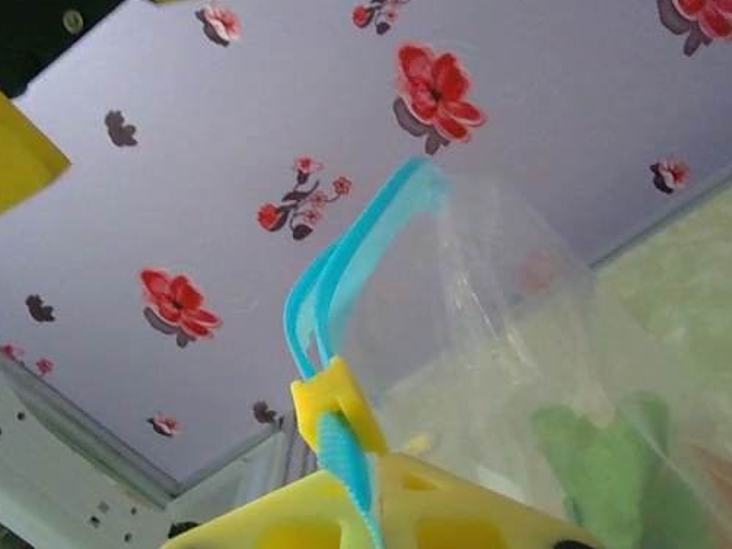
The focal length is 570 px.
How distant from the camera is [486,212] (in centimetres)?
64.2

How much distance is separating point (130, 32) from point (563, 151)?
0.473 meters

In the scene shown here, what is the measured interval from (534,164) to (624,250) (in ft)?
0.438

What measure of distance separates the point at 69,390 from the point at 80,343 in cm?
8.5

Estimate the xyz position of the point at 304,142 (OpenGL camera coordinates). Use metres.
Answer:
(-0.068, 0.145, -0.619)

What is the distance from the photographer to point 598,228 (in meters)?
0.652

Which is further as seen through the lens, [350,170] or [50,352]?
[50,352]

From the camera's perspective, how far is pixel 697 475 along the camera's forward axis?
14.18 inches

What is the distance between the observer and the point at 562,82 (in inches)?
22.86

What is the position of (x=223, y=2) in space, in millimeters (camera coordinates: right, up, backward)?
(-142, 272, -557)

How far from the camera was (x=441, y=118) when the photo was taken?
0.603 meters

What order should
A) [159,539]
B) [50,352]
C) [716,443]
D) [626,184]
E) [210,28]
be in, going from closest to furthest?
[716,443] < [159,539] < [210,28] < [626,184] < [50,352]

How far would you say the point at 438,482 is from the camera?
0.080 m

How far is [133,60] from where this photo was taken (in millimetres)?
584

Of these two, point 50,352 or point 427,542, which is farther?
point 50,352

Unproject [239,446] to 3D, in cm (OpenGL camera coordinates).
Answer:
(-17.8, -24.1, -80.7)

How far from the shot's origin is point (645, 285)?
505 mm

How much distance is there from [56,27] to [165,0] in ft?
0.096

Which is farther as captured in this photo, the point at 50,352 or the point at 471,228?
the point at 50,352

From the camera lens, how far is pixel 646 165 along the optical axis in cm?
61.6

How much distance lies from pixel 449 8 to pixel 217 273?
39.9 centimetres

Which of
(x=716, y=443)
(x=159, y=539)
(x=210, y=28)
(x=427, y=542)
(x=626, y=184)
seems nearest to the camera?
(x=427, y=542)

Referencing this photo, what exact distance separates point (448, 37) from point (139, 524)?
520mm
